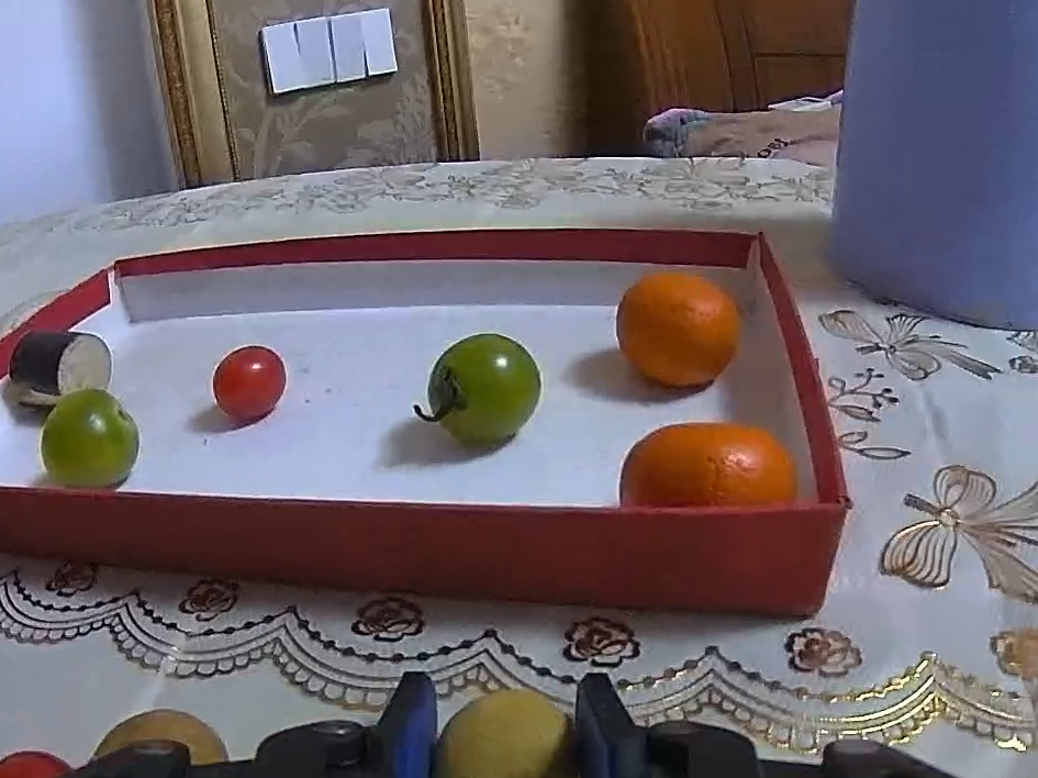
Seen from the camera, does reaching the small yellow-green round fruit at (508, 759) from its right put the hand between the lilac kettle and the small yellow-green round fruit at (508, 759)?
yes
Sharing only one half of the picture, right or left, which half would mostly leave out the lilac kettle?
left
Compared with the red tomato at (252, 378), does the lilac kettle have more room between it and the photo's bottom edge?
yes
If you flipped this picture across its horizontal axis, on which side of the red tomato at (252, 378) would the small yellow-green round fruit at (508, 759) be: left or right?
right
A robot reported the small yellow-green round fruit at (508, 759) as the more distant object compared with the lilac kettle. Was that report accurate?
no
